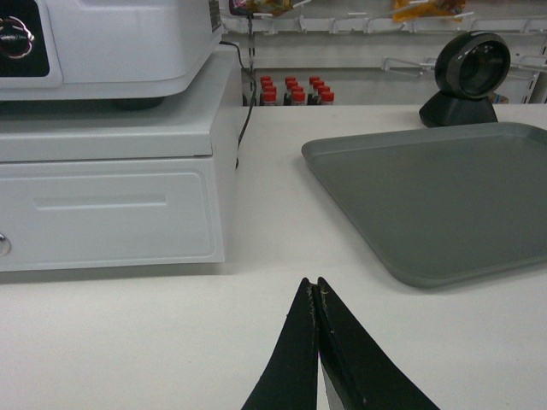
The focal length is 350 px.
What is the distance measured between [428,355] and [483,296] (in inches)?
2.77

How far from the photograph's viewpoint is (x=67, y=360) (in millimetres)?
195

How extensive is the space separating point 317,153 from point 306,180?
0.058 metres

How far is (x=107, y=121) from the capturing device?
20.3cm

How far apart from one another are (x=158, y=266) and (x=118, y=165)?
0.304ft

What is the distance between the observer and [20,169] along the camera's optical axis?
0.635ft

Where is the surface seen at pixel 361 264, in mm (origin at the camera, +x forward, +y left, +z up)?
(264, -64, -42)

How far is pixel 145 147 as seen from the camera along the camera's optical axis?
0.194 m

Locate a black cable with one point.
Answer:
(249, 114)

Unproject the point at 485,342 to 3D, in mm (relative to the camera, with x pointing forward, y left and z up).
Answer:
(204, -125, -80)

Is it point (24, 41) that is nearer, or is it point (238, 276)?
point (24, 41)

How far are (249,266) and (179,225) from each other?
0.066 meters

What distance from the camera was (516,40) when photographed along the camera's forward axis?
1.017m

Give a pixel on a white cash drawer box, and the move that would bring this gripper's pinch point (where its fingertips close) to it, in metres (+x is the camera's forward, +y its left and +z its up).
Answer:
(112,196), offset (0.107, 0.109, 0.031)

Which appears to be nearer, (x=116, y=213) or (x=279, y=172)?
(x=116, y=213)

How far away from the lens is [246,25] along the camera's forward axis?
0.959 meters

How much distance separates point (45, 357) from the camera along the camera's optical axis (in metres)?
0.197

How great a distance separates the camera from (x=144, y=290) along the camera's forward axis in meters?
0.239

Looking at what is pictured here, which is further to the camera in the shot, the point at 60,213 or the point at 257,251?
the point at 257,251
